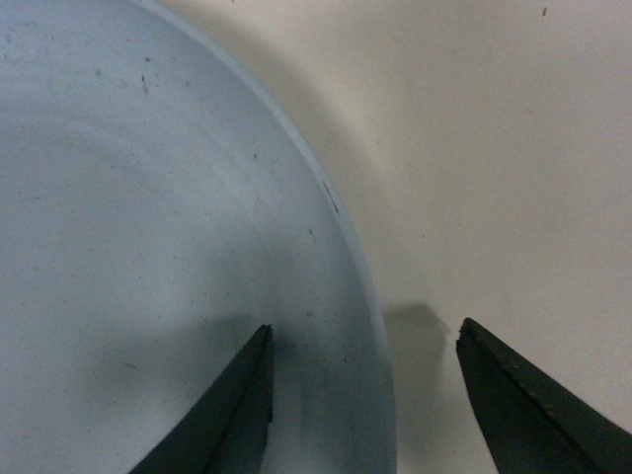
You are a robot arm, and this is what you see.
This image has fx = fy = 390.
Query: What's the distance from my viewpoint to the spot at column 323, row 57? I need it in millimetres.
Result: 114 millimetres.
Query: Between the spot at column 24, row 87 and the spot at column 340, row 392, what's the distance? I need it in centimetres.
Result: Approximately 12.0 centimetres.
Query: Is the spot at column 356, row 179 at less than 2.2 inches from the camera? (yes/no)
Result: no
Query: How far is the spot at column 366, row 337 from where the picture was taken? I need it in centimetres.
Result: 8.3 centimetres or so.
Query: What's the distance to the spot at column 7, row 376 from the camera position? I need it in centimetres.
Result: It's 10.4 centimetres away.
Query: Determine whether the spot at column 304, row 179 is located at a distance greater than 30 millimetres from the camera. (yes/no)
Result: yes
